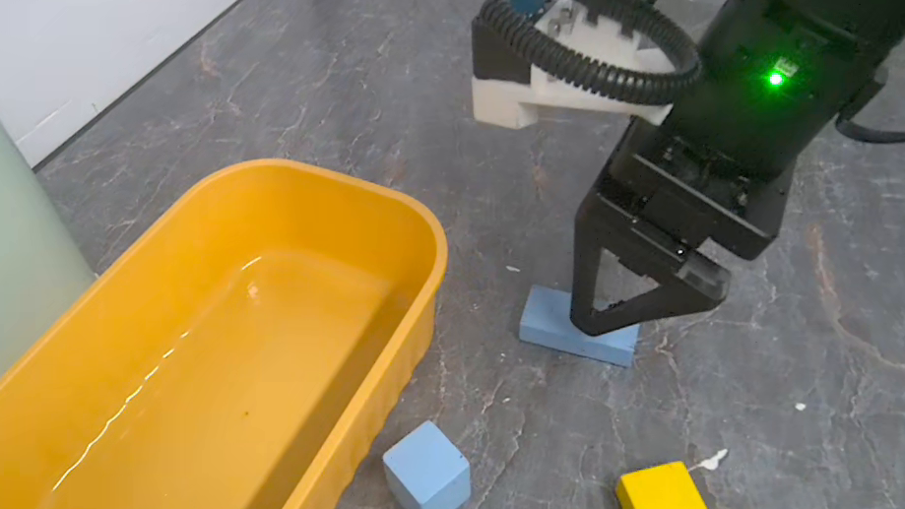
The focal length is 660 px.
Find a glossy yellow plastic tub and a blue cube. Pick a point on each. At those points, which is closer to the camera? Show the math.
Glossy yellow plastic tub: at (149, 469), depth: about 34.5 cm
Blue cube: at (424, 469), depth: about 30.0 cm
Compare the depths: 30.0 < 34.5
Closer: blue cube
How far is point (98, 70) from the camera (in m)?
0.599
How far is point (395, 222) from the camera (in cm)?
36.9
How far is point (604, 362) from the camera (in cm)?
35.9
